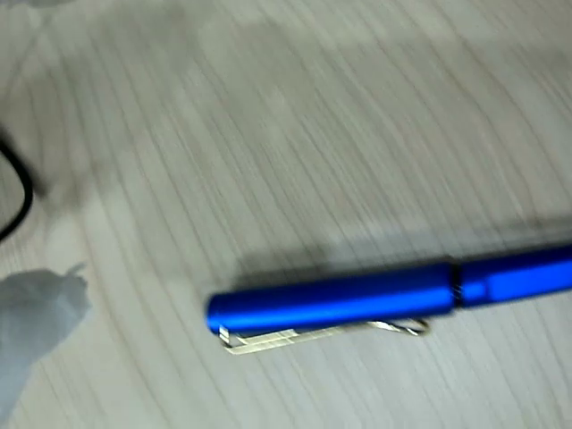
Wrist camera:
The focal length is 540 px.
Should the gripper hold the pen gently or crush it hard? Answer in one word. Gently
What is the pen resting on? a wood-grain surface
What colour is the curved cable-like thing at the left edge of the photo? The curved cable-like thing is black.
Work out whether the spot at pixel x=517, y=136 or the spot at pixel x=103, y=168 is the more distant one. the spot at pixel x=103, y=168
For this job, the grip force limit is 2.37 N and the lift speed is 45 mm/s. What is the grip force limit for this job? The grip force limit is 2.37 N.
